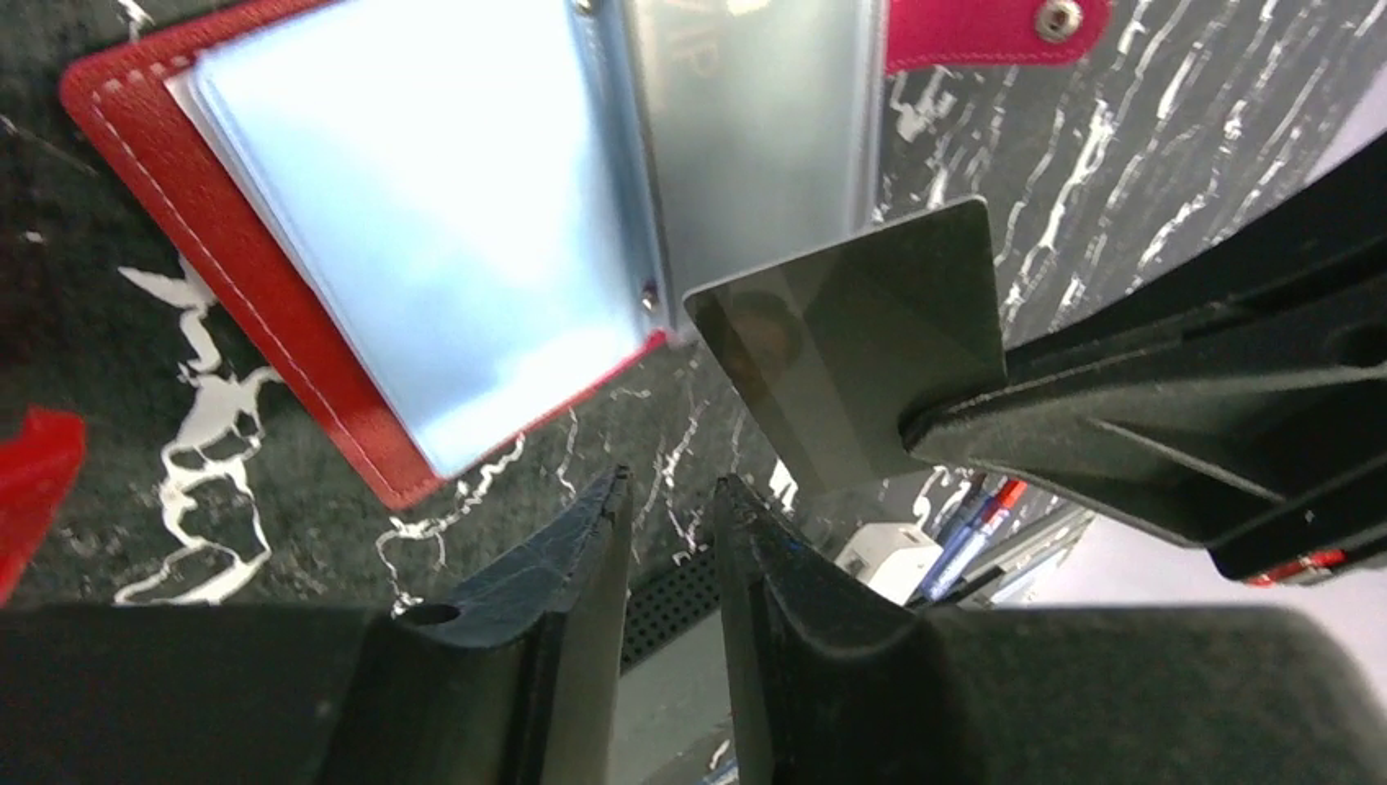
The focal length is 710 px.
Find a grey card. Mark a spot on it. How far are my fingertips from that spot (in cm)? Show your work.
Where the fingertips would meet: pixel (669, 483), depth ≈ 14.9 cm
Grey card: pixel (851, 344), depth ≈ 14.2 cm
Forward = object depth - fingertip depth = 14.2 - 14.9 = -0.7 cm
Right of the fingertips ≈ 3.7 cm
Down from the fingertips ≈ -2.9 cm
Total distance = √(forward² + right² + down²) = √((-0.7)² + 3.7² + (-2.9)²) = 4.8 cm
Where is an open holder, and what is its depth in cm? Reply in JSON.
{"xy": [213, 277], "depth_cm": 11.4}
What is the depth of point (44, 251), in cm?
10.4
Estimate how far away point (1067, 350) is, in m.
0.150
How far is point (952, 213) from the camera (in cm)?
11.8
